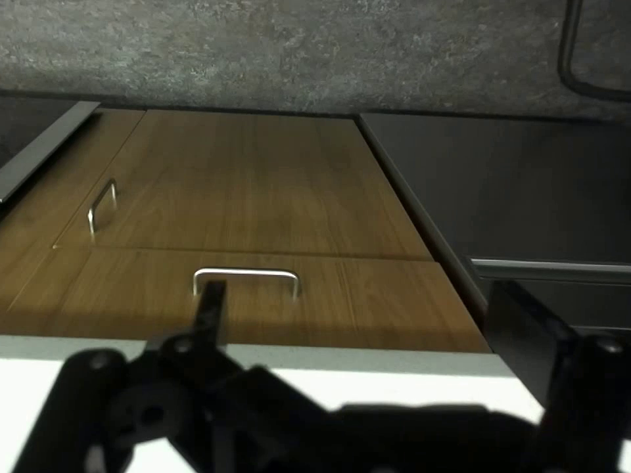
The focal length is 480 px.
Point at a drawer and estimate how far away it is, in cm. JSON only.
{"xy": [104, 293], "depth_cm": 48.4}
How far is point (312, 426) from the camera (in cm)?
8.3
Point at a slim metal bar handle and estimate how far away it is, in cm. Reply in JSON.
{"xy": [110, 186], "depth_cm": 66.8}
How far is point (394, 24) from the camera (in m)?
1.02
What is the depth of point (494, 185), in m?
0.71
